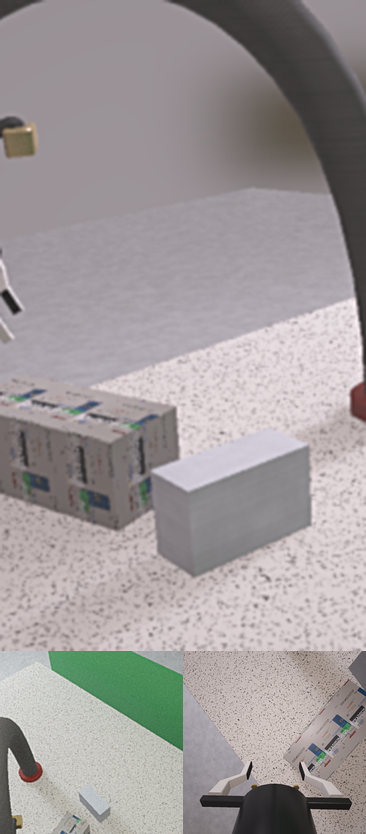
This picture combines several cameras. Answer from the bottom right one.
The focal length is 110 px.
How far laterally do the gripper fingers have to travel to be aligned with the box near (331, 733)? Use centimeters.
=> Right: 9.6 cm.
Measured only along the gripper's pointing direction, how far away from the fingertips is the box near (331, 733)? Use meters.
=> Approximately 0.053 m.
